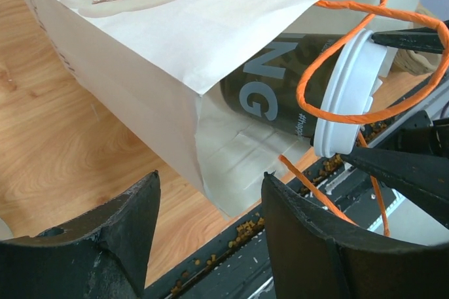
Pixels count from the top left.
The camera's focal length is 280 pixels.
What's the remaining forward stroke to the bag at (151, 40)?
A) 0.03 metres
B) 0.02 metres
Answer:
A
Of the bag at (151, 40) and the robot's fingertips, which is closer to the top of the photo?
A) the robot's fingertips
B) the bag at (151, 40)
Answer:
B
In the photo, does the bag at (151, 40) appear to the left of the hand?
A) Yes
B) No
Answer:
A
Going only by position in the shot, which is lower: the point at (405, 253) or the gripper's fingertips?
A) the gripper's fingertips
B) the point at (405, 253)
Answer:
B
